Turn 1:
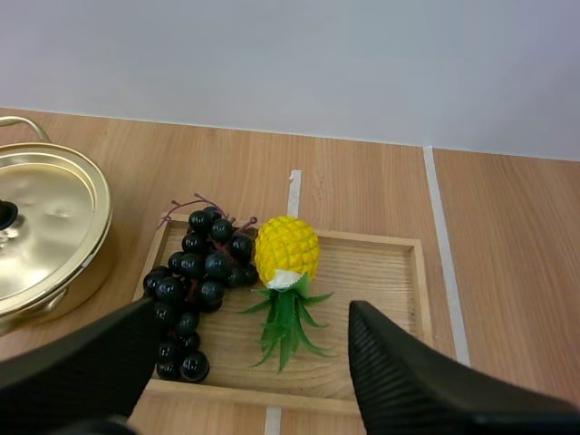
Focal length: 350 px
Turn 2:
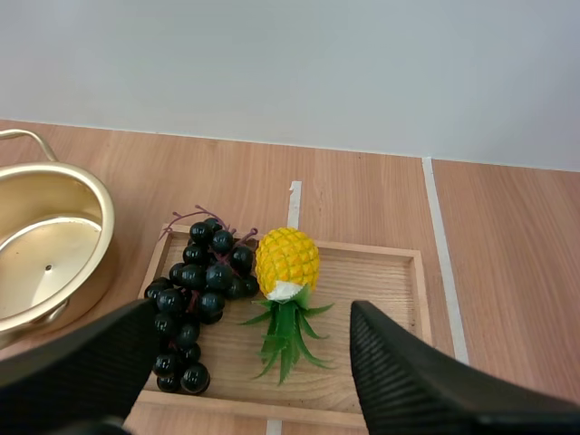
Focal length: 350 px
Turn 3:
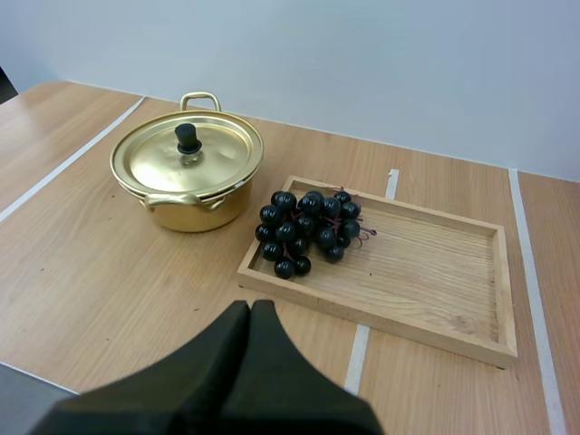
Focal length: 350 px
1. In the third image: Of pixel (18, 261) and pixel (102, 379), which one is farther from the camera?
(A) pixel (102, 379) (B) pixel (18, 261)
B
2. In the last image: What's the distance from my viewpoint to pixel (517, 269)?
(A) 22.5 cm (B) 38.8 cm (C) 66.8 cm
B
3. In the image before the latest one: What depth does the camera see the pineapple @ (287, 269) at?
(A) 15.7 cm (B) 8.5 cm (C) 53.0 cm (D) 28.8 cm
D
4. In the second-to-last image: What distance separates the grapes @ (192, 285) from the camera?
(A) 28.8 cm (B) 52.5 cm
A
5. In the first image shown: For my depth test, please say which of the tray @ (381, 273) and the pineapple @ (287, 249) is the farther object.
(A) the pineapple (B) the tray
B
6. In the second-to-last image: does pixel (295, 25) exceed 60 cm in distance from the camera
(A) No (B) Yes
A
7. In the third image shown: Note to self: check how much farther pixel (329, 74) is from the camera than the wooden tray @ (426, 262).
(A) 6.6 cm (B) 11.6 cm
B
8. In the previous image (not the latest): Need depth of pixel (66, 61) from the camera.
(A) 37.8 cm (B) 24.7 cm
A
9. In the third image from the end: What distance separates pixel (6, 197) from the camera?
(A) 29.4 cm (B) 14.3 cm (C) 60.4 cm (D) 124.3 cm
A
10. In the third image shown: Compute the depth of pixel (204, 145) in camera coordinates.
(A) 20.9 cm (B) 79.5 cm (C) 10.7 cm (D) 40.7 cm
D
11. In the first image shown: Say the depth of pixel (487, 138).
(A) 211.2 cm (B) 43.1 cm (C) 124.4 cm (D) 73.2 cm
B
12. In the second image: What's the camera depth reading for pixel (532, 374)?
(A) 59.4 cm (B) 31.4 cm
B
